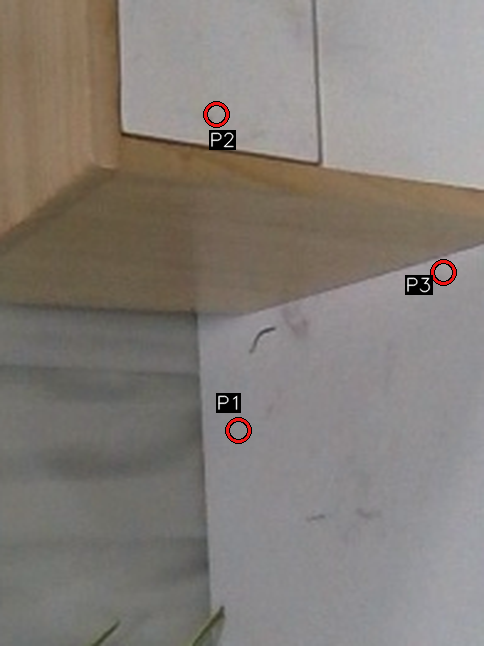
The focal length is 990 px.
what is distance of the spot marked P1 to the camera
65.9 cm
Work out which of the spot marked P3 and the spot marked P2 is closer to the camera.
the spot marked P2
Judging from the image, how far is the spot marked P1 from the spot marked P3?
21.7 cm
